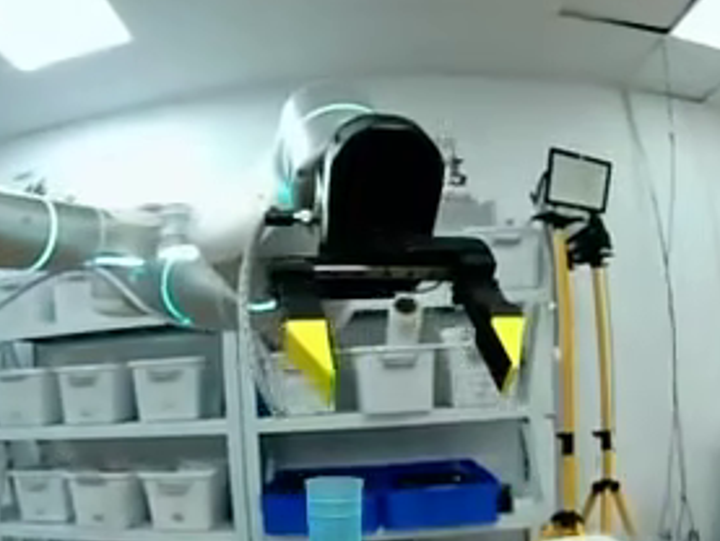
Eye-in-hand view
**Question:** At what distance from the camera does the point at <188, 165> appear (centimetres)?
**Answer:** 267.9

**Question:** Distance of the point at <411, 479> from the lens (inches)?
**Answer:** 80.7

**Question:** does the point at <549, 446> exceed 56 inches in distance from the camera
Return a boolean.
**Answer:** True

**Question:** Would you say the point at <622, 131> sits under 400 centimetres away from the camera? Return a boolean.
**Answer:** True

